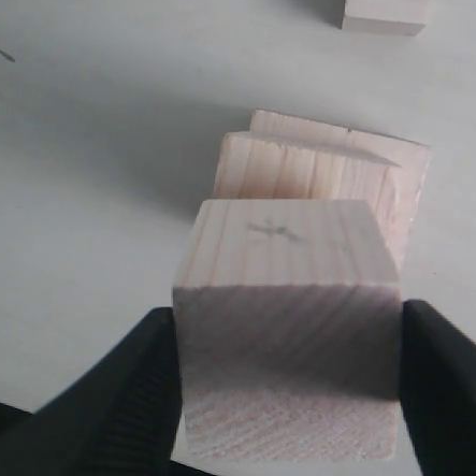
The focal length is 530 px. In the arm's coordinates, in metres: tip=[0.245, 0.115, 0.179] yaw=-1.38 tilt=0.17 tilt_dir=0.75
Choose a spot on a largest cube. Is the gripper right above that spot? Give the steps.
Largest cube: at (287, 304)
Spot straight below the gripper: (286, 346)
Gap right in the image: about 0.001 m
Gap up in the image: about 0.013 m
Image right, in the arm's axes = (cos(yaw), sin(yaw)) = (cos(-1.38), sin(-1.38)) = (0.190, -0.982)
Image up, in the arm's axes = (-sin(yaw), cos(yaw)) = (0.982, 0.190)
Move = gap right * image right + gap up * image up = 0.001 * (0.190, -0.982) + 0.013 * (0.982, 0.190) = (0.013, 0.001) m
New position = tip + move = (0.245, 0.115) + (0.013, 0.001) = (0.258, 0.116) m
Distance to move = sqrt(0.013^2 + 0.001^2) = 0.013 m
Lined up (within 0.02 m)? 0.013 < 0.02, so yes
